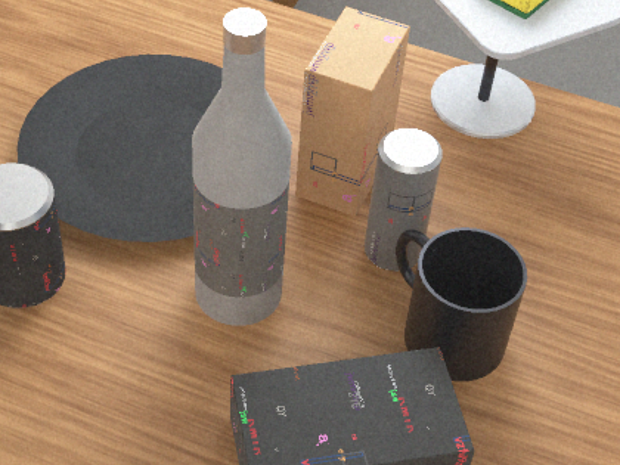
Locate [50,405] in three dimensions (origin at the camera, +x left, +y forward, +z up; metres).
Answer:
(0.209, 0.959, -0.139)

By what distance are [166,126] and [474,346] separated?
395mm

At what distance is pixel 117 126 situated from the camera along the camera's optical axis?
1165 millimetres

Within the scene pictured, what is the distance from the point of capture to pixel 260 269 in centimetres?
97.1

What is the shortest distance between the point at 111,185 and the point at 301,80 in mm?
240

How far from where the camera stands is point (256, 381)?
2.999ft

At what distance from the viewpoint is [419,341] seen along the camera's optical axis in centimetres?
98.6

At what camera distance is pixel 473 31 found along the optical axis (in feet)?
3.448

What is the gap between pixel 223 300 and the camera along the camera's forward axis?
998 millimetres

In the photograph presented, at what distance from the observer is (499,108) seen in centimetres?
120.8

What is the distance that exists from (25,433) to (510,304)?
15.50 inches

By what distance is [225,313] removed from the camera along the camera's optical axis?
1011mm

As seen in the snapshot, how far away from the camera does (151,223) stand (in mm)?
1075

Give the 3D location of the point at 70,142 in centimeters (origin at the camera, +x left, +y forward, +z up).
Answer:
(23.1, 114.4, 8.7)

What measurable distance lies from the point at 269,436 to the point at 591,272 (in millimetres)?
366

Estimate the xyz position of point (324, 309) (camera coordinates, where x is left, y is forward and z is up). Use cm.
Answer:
(-1.2, 103.9, -6.7)
